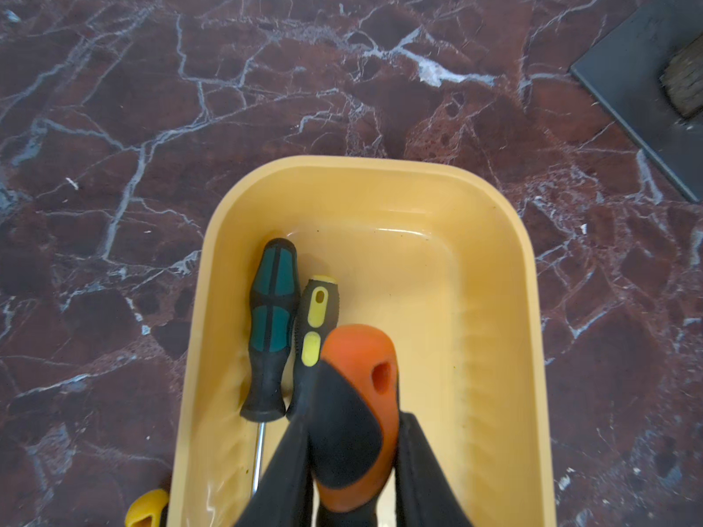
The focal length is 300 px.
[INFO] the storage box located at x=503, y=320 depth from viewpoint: 6.4 inches
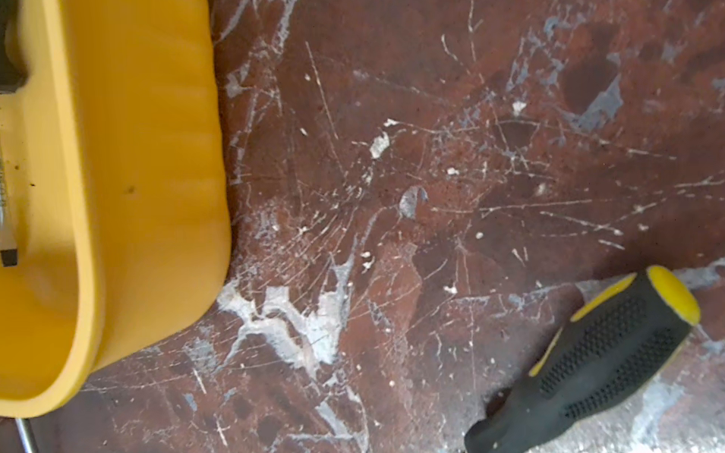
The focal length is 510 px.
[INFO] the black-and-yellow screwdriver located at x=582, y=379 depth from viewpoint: 5.1 inches
